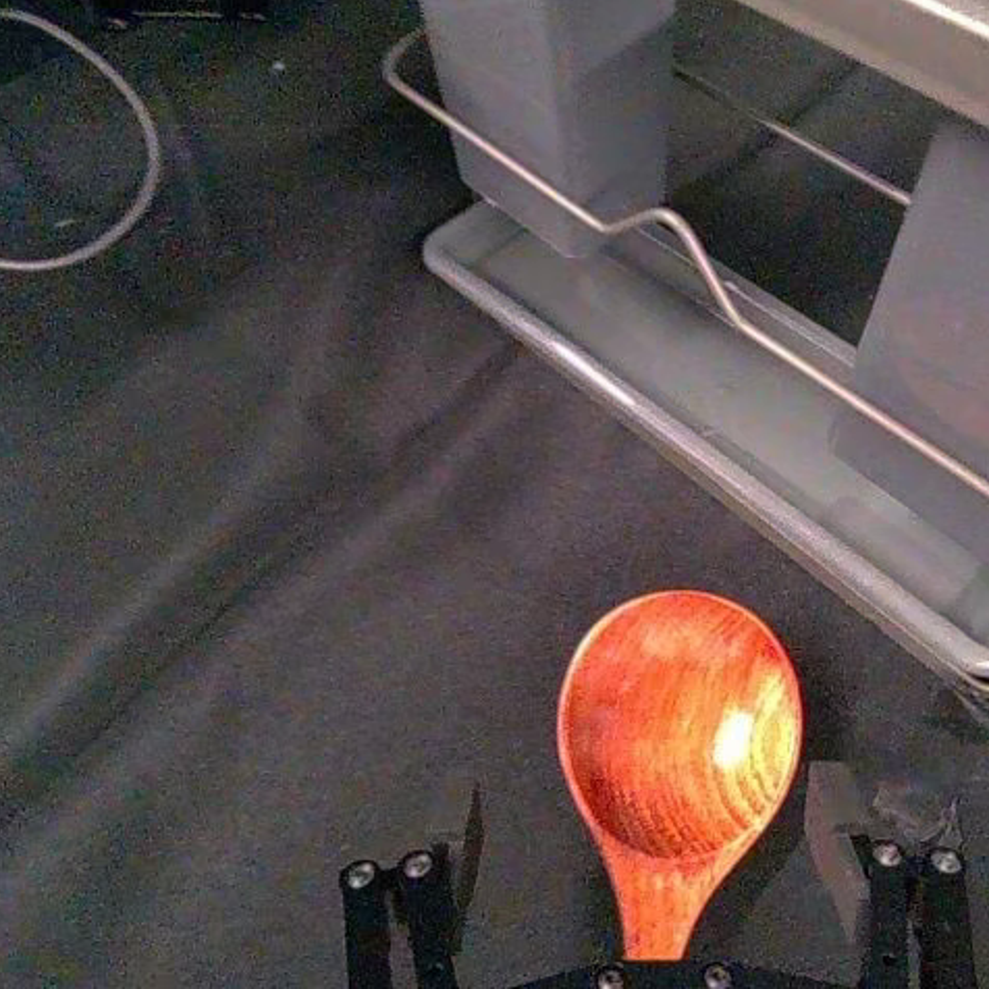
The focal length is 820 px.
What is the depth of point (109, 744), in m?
0.227
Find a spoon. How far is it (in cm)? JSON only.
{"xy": [680, 709], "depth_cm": 20.9}
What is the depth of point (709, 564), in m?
0.246
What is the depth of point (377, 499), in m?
0.261
